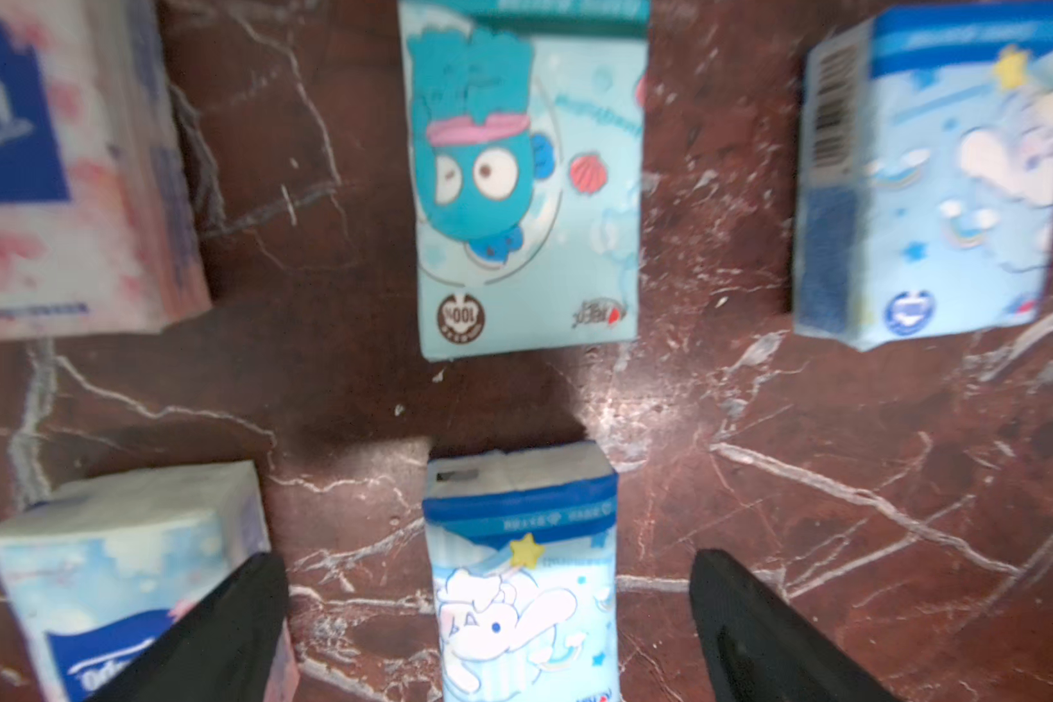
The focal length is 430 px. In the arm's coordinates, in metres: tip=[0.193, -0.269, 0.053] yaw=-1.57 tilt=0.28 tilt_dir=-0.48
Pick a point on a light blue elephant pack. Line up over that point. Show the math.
Light blue elephant pack: at (520, 512)
Going straight down, the gripper lands at: (480, 523)
Offset right in the image ≈ 0.011 m
Offset up in the image ≈ 0.002 m
Image right, in the arm's axes = (cos(yaw), sin(yaw)) = (cos(-1.57), sin(-1.57)) = (0.001, -1.000)
Image up, in the arm's axes = (-sin(yaw), cos(yaw)) = (1.000, 0.001)
Move = offset right × image right + offset up × image up = 0.011 × (0.001, -1.000) + 0.002 × (1.000, 0.001) = (0.002, -0.011) m
Goal = tip + move = (0.193, -0.269) + (0.002, -0.011) = (0.195, -0.280) m
Distance to move = √(0.002² + (-0.011)²) = 0.011 m
Lined up already (within 0.02 m)? 0.011 < 0.02, so yes
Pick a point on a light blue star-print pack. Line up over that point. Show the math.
Light blue star-print pack: at (939, 111)
Going straight down, the gripper lands at: (480, 523)
Offset right in the image ≈ 0.106 m
Offset up in the image ≈ 0.092 m
Image right, in the arm's axes = (cos(yaw), sin(yaw)) = (cos(-1.57), sin(-1.57)) = (0.001, -1.000)
Image up, in the arm's axes = (-sin(yaw), cos(yaw)) = (1.000, 0.001)
Move = offset right × image right + offset up × image up = 0.106 × (0.001, -1.000) + 0.092 × (1.000, 0.001) = (0.092, -0.106) m
Goal = tip + move = (0.193, -0.269) + (0.092, -0.106) = (0.285, -0.375) m
Distance to move = √(0.092² + (-0.106)²) = 0.140 m
Lined up already (within 0.02 m)? 0.140 ≥ 0.02, so no
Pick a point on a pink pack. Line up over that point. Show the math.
Pink pack: at (33, 221)
Going straight down, the gripper lands at: (480, 523)
Offset right in the image ≈ -0.085 m
Offset up in the image ≈ 0.071 m
Image right, in the arm's axes = (cos(yaw), sin(yaw)) = (cos(-1.57), sin(-1.57)) = (0.001, -1.000)
Image up, in the arm's axes = (-sin(yaw), cos(yaw)) = (1.000, 0.001)
Move = offset right × image right + offset up × image up = -0.085 × (0.001, -1.000) + 0.071 × (1.000, 0.001) = (0.071, 0.085) m
Goal = tip + move = (0.193, -0.269) + (0.071, 0.085) = (0.264, -0.184) m
Distance to move = √(0.071² + 0.085²) = 0.111 m
Lined up already (within 0.02 m)? 0.111 ≥ 0.02, so no
